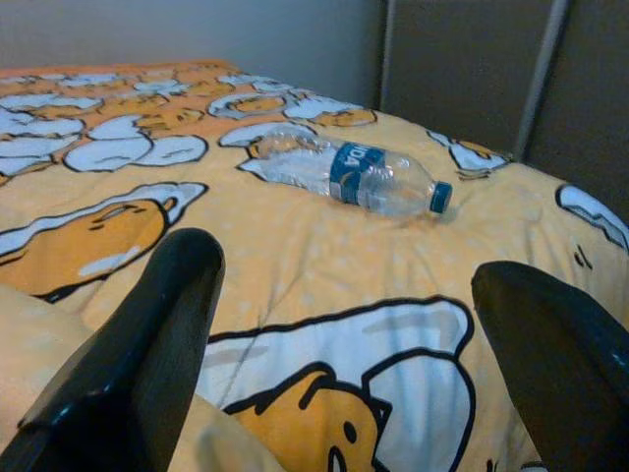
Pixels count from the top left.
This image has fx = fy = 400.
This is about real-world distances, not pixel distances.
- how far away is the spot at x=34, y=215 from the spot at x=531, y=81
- 1174mm
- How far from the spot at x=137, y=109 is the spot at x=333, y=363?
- 683mm
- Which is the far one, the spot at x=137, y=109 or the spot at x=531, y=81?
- the spot at x=531, y=81
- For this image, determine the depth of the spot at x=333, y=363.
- 257mm
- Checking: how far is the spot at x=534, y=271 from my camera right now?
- 88mm
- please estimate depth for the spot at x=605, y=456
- 62mm
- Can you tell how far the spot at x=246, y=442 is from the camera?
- 194mm
